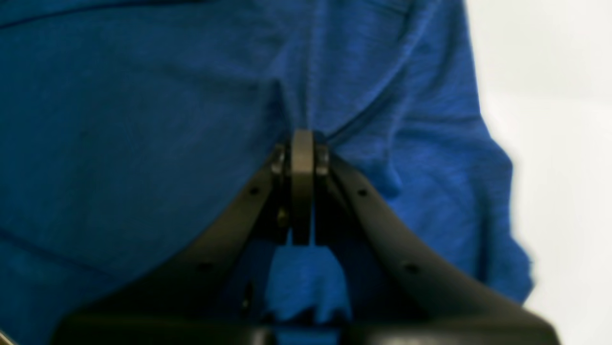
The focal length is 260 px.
Q: Judging from the image, how far is point 64,233 from point 530,203? (in mm) Number only.
A: 304
Q: Judging from the image, how far is point 330,81 from point 457,249? (in mm) Number only.
A: 126
Q: Judging from the image, how far is point 420,187 from point 331,179? (in mm) Number only.
A: 88
